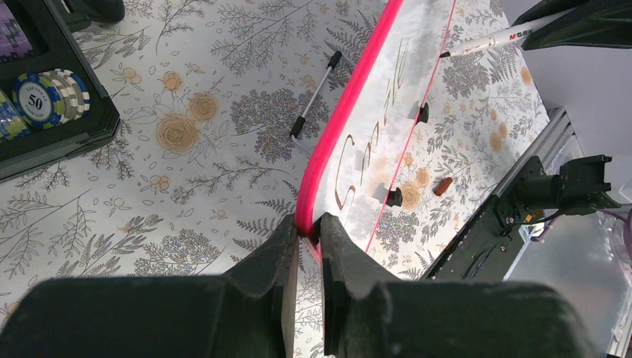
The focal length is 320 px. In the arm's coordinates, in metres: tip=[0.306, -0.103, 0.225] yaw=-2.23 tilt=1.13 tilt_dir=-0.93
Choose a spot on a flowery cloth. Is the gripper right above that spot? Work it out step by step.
Flowery cloth: pixel (161, 206)
Spot straight below the gripper: (215, 233)
Offset right in the image ≈ -0.054 m
Offset up in the image ≈ 0.024 m
Image right, in the arm's axes = (cos(yaw), sin(yaw)) = (cos(-2.23), sin(-2.23)) = (-0.612, -0.790)
Image up, in the arm's axes = (-sin(yaw), cos(yaw)) = (0.790, -0.612)
Move = offset right × image right + offset up × image up = -0.054 × (-0.612, -0.790) + 0.024 × (0.790, -0.612) = (0.052, 0.028) m
Target = tip + move = (0.306, -0.103) + (0.052, 0.028) = (0.358, -0.075) m
Length of the move = √(0.052² + 0.028²) = 0.059 m
Lined up (within 0.02 m)? 0.059 ≥ 0.02, so no
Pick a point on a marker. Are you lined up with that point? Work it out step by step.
Marker: pixel (510, 35)
Spot straight below the gripper: (215, 233)
Offset right in the image ≈ 0.134 m
Offset up in the image ≈ 0.126 m
Image right, in the arm's axes = (cos(yaw), sin(yaw)) = (cos(-2.23), sin(-2.23)) = (-0.612, -0.790)
Image up, in the arm's axes = (-sin(yaw), cos(yaw)) = (0.790, -0.612)
Move = offset right × image right + offset up × image up = 0.134 × (-0.612, -0.790) + 0.126 × (0.790, -0.612) = (0.018, -0.183) m
Target = tip + move = (0.306, -0.103) + (0.018, -0.183) = (0.324, -0.286) m
Length of the move = √(0.018² + (-0.183)²) = 0.184 m
Lined up (within 0.02 m)? 0.184 ≥ 0.02, so no
